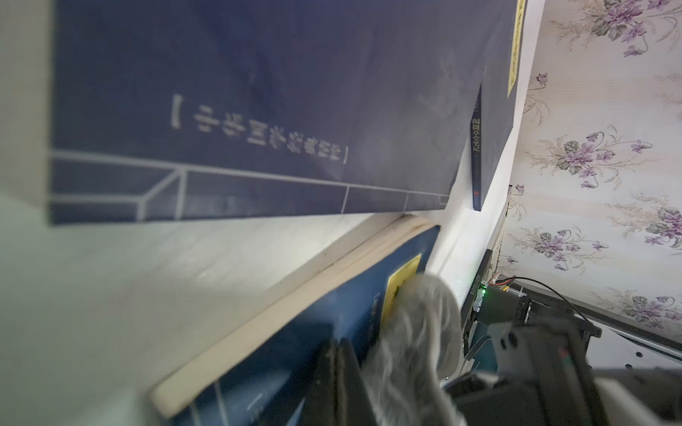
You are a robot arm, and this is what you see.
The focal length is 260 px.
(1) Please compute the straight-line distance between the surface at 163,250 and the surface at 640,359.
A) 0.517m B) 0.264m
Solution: A
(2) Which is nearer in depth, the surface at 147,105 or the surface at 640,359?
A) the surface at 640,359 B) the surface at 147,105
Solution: B
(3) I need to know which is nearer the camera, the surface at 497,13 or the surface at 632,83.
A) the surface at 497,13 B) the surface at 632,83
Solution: A
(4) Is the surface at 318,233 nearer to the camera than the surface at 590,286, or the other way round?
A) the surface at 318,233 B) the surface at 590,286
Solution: A
